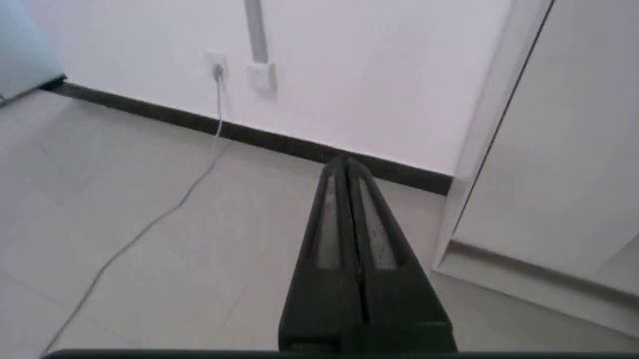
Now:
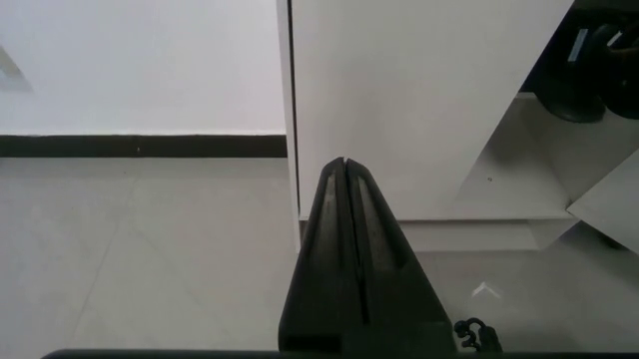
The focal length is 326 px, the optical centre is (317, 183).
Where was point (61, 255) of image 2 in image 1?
[264, 215]
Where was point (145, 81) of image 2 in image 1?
[354, 107]
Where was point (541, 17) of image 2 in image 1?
out of view
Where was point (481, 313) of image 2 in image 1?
out of view
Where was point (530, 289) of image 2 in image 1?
out of view
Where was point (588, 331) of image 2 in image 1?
out of view
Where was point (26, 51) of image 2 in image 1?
[288, 76]
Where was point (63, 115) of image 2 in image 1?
[288, 120]
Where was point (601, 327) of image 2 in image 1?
out of view
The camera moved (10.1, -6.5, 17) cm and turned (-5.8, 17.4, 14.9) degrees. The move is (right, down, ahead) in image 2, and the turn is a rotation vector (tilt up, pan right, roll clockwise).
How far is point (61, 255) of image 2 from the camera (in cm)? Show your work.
Same point in image 1: (264, 215)
Lens distortion: small
Without the rotation = (264, 215) rotated by (5.8, -17.4, -14.9) degrees = (163, 211)
Shift in x = 163 − 61 = 102 px
Pixels from centre = 163 − 317 = -154 px
Depth = (focal length × move right − pixels from centre × move ahead) / shift = (326 × 10.1 − (-154) × 17) / 102 = (3292.6 − (-2618)) / 102 = 5910.6 / 102 = 57.9 cm
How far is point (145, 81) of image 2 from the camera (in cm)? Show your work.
Same point in image 1: (354, 107)
Lens distortion: small
Without the rotation = (354, 107) rotated by (5.8, -17.4, -14.9) degrees = (228, 75)
Shift in x = 228 − 145 = 83 px
Pixels from centre = 228 − 317 = -89 px
Depth = (focal length × move right − pixels from centre × move ahead) / shift = (326 × 10.1 − (-89) × 17) / 83 = (3292.6 − (-1513)) / 83 = 4805.6 / 83 = 57.9 cm
